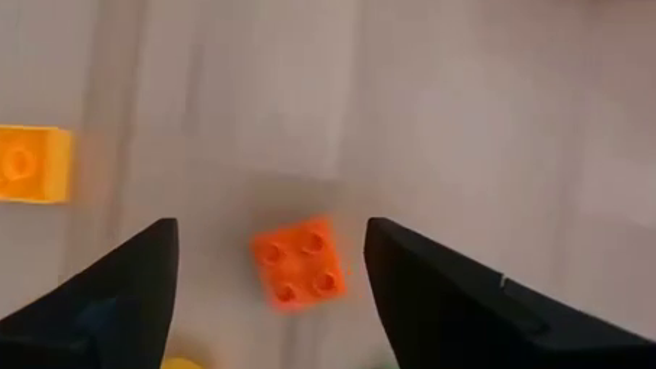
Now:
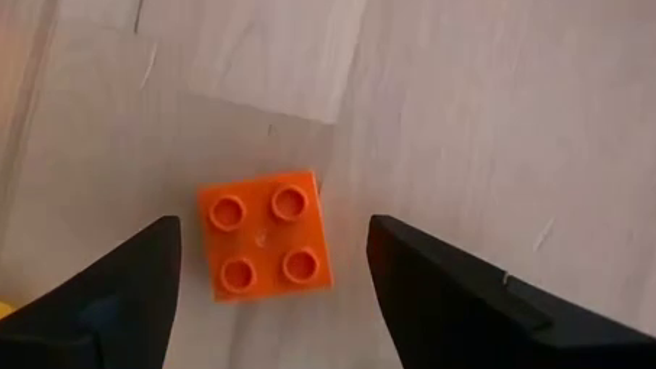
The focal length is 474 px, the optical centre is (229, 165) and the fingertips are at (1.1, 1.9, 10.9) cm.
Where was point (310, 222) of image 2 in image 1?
[328, 254]
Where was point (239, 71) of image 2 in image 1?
[264, 148]
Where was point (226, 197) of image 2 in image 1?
[268, 243]
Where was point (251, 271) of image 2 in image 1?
[292, 290]
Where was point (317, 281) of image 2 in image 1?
[337, 293]
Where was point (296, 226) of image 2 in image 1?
[319, 258]
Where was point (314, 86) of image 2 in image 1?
[319, 153]
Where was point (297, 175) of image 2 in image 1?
[315, 224]
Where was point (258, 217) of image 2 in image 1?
[292, 254]
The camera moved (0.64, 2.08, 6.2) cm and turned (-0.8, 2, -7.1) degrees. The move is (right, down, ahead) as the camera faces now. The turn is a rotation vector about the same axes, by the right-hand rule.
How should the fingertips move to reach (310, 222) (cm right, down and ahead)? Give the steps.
In image 1: (328, 254)
Lens distortion: small
With the camera's turn undone = (328, 254) rotated by (0.8, -2, 7.1) degrees = (299, 257)
Parallax in y = 257 - 222 = 35 px
Pixels from centre = 257 - 165 = 92 px
Depth = (focal length * move down - pixels from centre * move ahead) / parallax = (474 * 2.08 - 92 * 6.2) / 35 = (985.92 - 570.4) / 35 = 415.52 / 35 = 11.9 cm
Right of the camera = (x - centre x) * depth / focal length = (310 - 229) * 11.9 / 474 = 2.0 cm
Down from the camera = (y - centre y) * depth / focal length = (222 - 165) * 11.9 / 474 = 1.4 cm
Offset = (right, down, depth) - fingertips = (2.0, 1.4, 11.9) - (1.1, 1.9, 10.9) = (0.9, -0.5, 1.0) cm
Would the fingertips close on that exact spot? maybe
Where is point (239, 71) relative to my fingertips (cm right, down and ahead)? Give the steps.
In image 1: (264, 148)
Lens distortion: small
With the camera's turn undone = (264, 148) rotated by (0.8, -2, 7.1) degrees = (250, 145)
Parallax in y = 145 - 71 = 74 px
Pixels from centre = 145 - 165 = -20 px
Depth = (focal length * move down - pixels from centre * move ahead) / parallax = (474 * 2.08 - (-20) * 6.2) / 74 = (985.92 - (-124)) / 74 = 1109.92 / 74 = 15.0 cm
Right of the camera = (x - centre x) * depth / focal length = (239 - 229) * 15.0 / 474 = 0.3 cm
Down from the camera = (y - centre y) * depth / focal length = (71 - 165) * 15.0 / 474 = -3.0 cm
Offset = (right, down, depth) - fingertips = (0.3, -3.0, 15.0) - (1.1, 1.9, 10.9) = (-0.8, -4.9, 4.1) cm
Would the fingertips close on that exact spot? no
